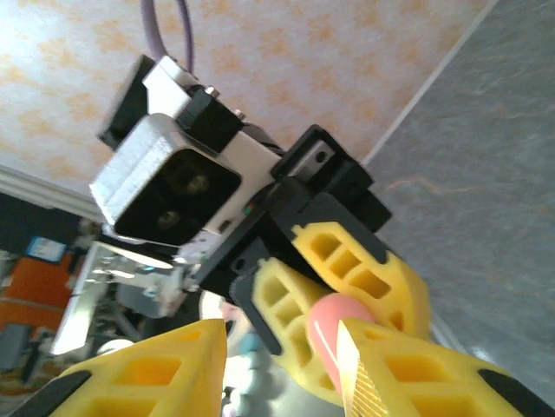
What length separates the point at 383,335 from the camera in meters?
0.079

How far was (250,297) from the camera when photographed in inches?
5.65

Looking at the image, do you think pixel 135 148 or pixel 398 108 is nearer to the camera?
pixel 135 148

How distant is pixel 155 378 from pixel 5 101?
73.7 centimetres

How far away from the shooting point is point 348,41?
2.172ft

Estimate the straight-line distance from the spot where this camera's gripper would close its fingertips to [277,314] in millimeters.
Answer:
43

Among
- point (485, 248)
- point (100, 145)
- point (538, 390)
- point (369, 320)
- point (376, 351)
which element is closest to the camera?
point (376, 351)

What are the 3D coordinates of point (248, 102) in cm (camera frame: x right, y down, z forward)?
(-6.6, -20.8, 68.7)

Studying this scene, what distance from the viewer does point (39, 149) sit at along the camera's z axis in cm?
65.6

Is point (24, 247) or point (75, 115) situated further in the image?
point (24, 247)

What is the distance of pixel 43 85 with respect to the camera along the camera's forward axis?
1.963ft

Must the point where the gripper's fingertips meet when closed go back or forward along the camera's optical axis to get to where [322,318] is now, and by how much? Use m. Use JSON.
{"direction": "forward", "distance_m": 0.024}

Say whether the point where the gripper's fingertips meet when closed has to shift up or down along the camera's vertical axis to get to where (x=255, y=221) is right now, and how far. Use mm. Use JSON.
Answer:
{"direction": "up", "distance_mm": 28}

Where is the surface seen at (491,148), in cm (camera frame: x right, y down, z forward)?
(30.8, -8.4, 49.3)

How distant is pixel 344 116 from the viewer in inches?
29.44

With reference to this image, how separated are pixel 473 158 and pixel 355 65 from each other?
0.314m

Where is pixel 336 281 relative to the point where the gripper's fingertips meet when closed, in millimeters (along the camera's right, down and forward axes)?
(21, -6, 36)

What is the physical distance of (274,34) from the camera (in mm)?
629

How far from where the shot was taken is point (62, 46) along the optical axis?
573 millimetres

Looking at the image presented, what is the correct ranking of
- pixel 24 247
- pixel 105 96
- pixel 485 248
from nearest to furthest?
pixel 485 248 < pixel 105 96 < pixel 24 247

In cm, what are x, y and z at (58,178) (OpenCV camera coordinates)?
(-45.9, -5.6, 69.4)

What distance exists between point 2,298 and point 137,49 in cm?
299.0

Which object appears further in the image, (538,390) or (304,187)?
(538,390)

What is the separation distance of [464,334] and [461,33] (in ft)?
1.985

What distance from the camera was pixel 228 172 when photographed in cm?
13.0

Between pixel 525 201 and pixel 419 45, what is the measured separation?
1.385 ft

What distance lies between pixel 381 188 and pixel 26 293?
3.161 meters
